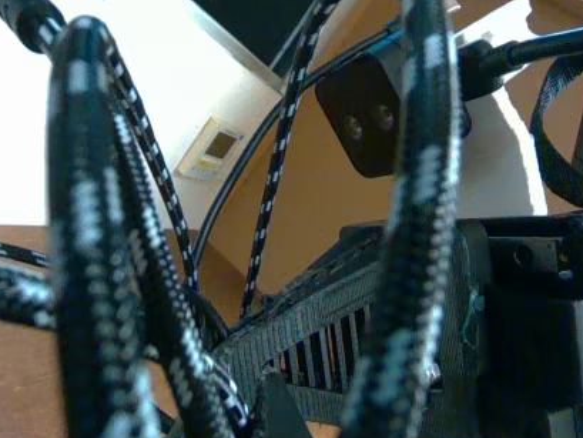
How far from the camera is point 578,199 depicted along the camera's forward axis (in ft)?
0.625

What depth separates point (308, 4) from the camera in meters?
0.953

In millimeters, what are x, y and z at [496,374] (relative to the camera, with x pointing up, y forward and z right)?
(-45, 137, 59)

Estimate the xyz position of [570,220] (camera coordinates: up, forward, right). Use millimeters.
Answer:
(0, 123, 70)

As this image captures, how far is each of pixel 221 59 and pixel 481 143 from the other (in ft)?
2.183

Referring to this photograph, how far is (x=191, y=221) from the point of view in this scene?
39.91 inches

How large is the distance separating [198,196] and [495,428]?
88.1 cm

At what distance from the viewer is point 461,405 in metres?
0.133

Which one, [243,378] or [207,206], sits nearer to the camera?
[243,378]

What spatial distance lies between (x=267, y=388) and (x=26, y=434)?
399 mm

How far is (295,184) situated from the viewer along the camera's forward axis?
101.1 cm

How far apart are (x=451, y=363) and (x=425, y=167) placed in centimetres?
9.8

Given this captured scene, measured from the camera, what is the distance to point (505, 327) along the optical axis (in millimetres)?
134

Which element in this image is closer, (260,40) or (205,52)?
(205,52)

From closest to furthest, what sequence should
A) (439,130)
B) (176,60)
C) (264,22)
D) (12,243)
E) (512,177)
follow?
(439,130) → (512,177) → (12,243) → (176,60) → (264,22)

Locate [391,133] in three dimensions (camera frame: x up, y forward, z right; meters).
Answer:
(0.029, 0.161, 0.033)

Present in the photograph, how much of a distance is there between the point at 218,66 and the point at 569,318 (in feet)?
2.359

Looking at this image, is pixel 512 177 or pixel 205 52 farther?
pixel 205 52

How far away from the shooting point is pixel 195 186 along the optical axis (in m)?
0.931

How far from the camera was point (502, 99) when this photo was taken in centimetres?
14.5

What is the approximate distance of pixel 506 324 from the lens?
0.133 meters

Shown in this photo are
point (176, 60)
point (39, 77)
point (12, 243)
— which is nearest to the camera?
point (39, 77)

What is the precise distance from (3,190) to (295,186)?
58.4cm
